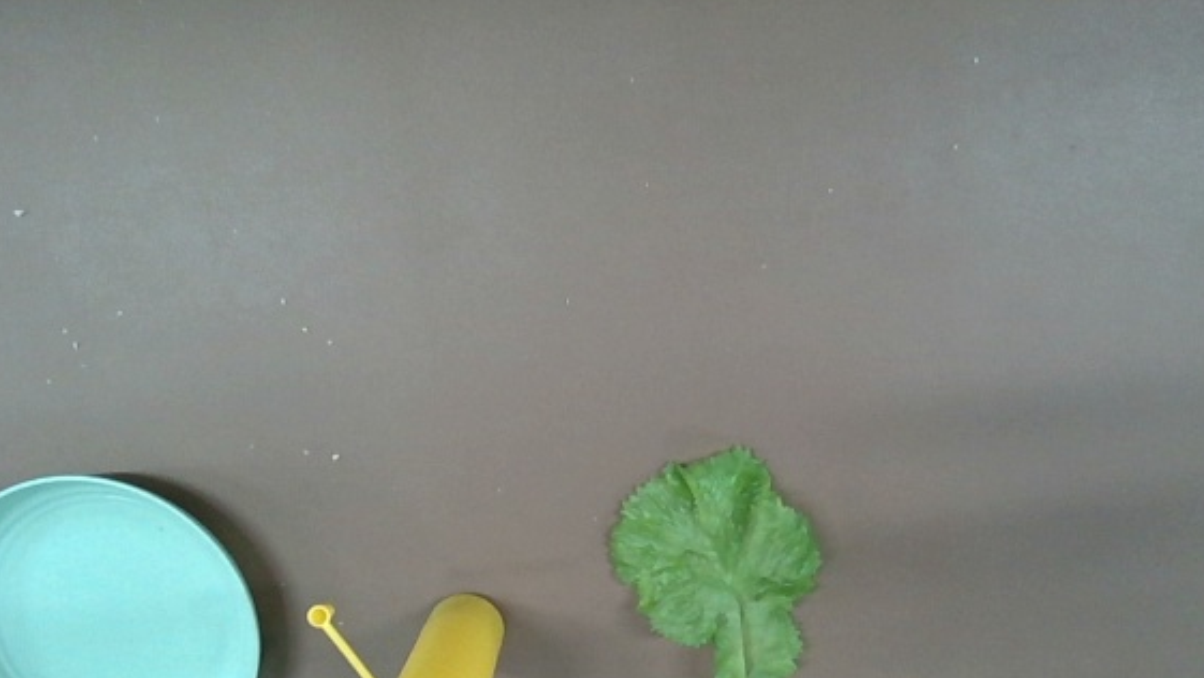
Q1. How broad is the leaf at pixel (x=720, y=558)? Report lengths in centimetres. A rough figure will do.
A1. 11 centimetres

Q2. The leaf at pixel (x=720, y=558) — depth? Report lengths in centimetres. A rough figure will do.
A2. 50 centimetres

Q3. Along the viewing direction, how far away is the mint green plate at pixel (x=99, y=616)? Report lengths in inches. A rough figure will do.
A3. 20 inches

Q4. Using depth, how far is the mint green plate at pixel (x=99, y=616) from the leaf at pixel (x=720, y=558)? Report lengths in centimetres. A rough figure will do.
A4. 39 centimetres

